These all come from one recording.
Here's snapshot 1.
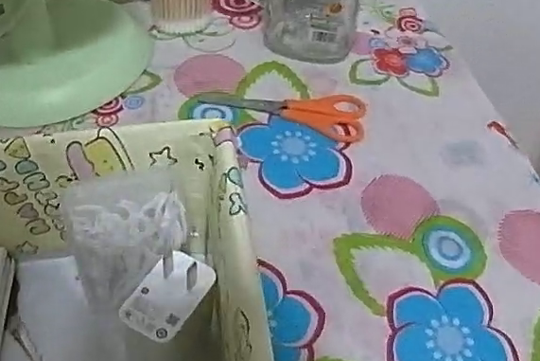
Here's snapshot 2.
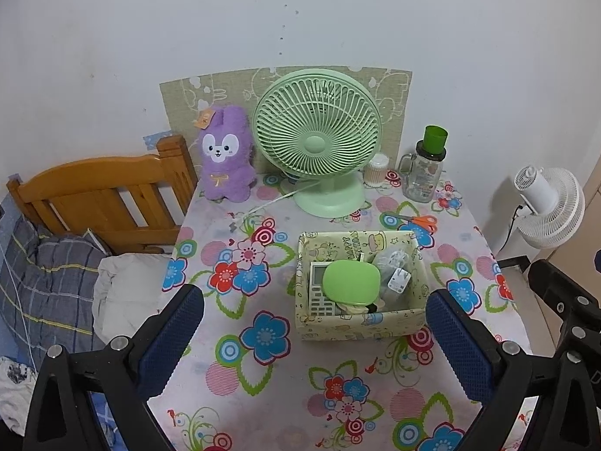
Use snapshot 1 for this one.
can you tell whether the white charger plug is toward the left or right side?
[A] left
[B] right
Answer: [A]
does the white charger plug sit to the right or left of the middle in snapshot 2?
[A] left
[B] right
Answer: [B]
